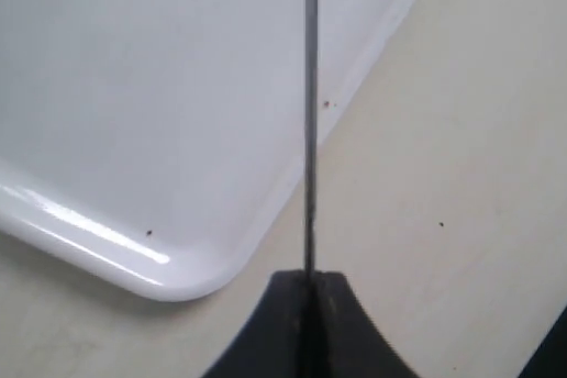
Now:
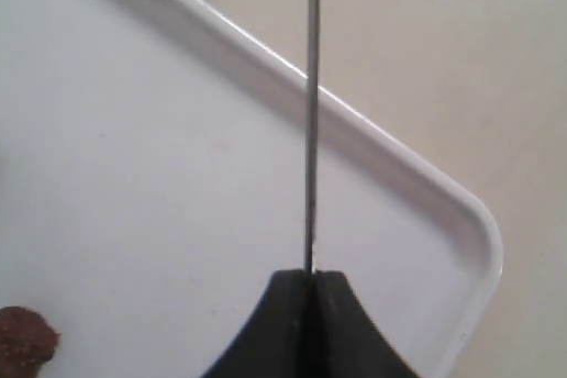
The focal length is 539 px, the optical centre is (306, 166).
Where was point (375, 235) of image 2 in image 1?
out of view
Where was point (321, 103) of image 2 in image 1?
out of view
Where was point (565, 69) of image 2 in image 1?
out of view
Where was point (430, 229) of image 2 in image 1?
out of view
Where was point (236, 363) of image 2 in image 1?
on the gripper
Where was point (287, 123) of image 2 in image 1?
out of view
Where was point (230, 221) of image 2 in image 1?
out of view
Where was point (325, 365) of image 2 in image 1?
on the gripper
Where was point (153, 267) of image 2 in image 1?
out of view
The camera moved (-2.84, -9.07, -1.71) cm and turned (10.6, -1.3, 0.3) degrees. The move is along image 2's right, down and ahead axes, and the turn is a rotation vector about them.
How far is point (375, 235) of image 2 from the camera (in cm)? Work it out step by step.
Same point in image 1: out of view, so can't triangulate
Depth ≈ 23.6 cm
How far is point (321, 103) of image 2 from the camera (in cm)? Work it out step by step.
Same point in image 1: out of view, so can't triangulate
Depth ≈ 22.5 cm
